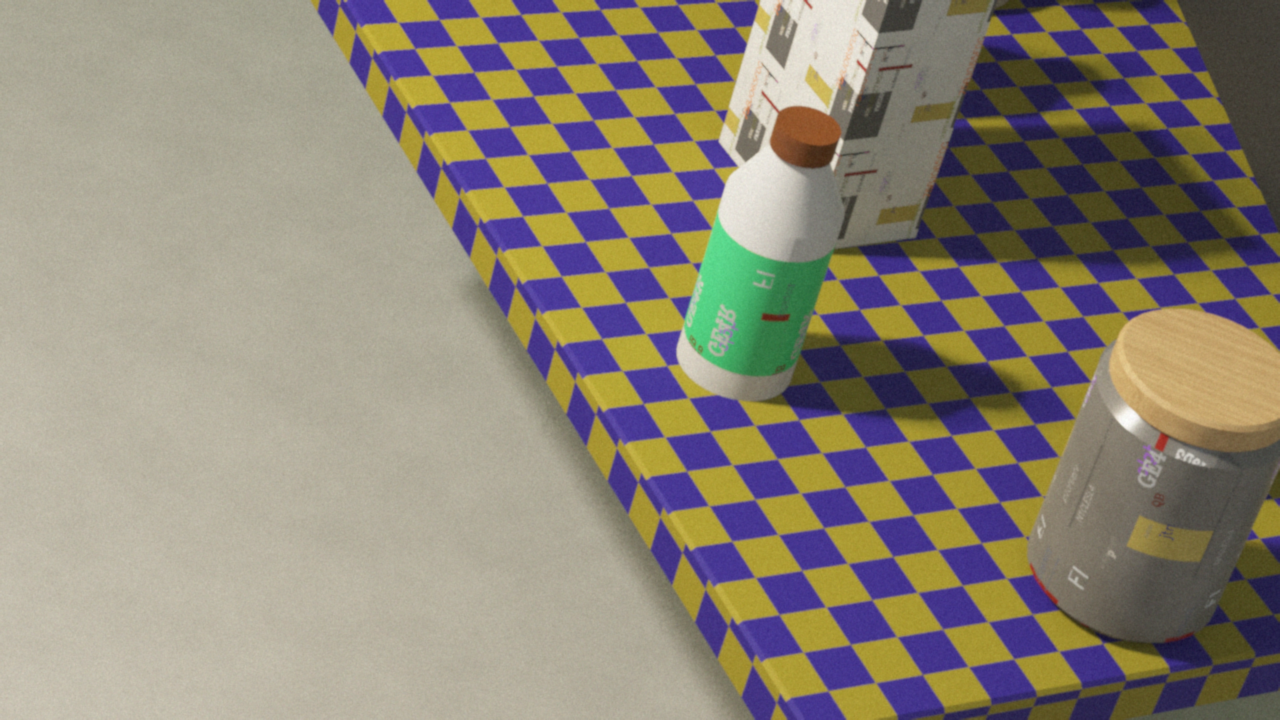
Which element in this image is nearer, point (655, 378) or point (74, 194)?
point (655, 378)

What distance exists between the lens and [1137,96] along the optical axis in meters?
1.878

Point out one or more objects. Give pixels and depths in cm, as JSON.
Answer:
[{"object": "jar", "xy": [1161, 477], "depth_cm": 145.1}]

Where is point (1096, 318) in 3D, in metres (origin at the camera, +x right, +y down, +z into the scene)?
(0.228, -0.021, 1.703)

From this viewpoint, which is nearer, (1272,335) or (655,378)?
(655,378)

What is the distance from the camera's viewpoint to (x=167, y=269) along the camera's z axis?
2544mm

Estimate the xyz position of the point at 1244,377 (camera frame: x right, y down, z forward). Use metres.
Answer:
(0.260, 0.008, 1.466)

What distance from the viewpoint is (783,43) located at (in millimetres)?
1682

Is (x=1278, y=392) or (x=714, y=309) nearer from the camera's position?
(x=1278, y=392)

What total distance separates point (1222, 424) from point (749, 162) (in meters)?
0.251

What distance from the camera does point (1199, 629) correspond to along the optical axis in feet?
4.988

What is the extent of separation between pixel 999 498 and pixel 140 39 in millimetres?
1365

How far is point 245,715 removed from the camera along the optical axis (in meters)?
2.203

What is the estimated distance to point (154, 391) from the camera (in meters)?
2.432

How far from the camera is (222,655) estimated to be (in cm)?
224.1

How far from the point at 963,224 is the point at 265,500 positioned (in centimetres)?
77.6

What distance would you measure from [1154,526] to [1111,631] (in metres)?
0.063

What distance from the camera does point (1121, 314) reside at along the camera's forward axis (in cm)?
171.0
